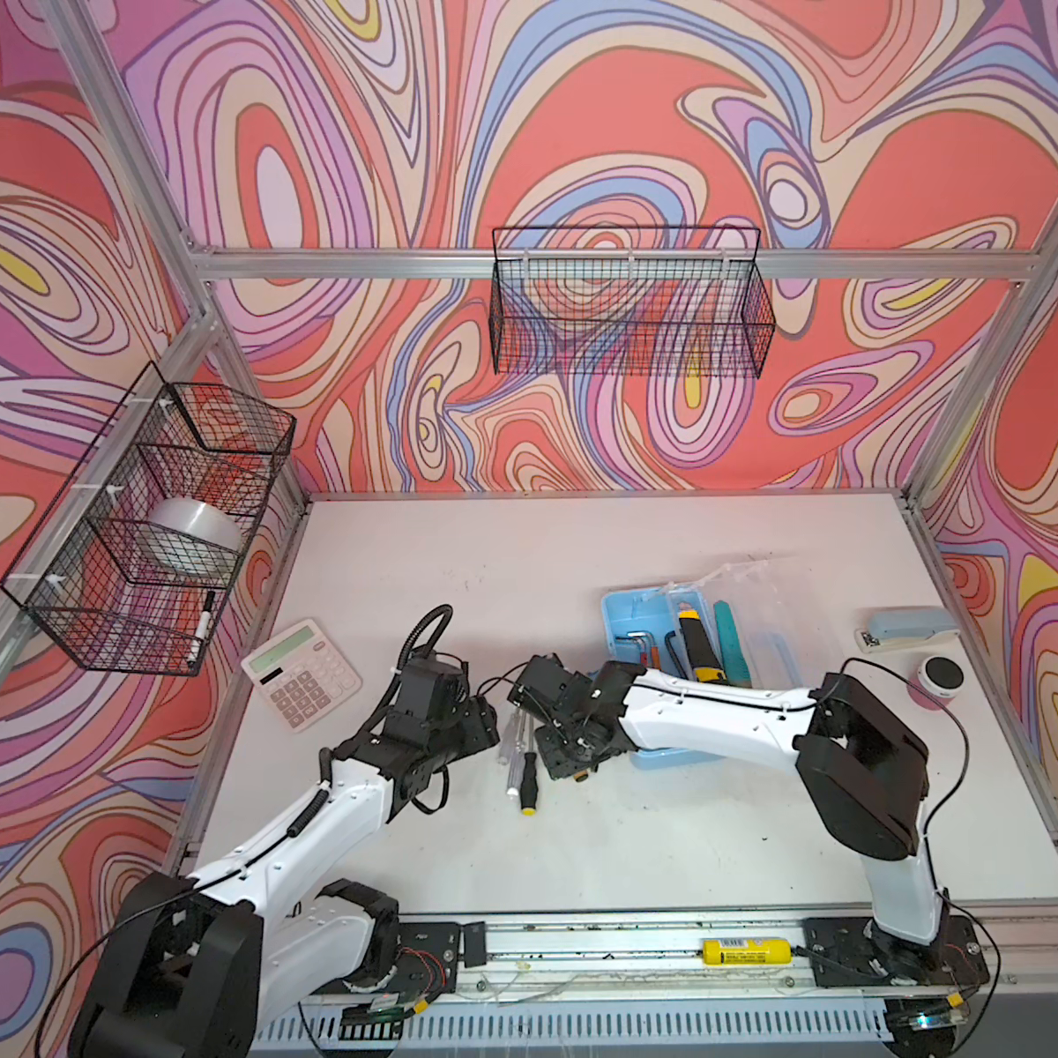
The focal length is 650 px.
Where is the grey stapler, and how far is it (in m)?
(890, 628), 0.984 m
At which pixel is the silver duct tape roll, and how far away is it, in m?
(197, 540), 0.711 m
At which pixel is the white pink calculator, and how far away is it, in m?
(305, 675), 0.965 m
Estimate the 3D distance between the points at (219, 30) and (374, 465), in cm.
65.2
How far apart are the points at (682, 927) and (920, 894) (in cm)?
30.8
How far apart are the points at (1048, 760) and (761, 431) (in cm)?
67.3
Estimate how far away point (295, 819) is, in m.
0.512
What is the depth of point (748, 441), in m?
1.201
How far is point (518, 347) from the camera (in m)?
1.066
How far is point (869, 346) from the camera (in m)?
1.062
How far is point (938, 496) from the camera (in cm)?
122.7
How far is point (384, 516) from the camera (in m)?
1.275
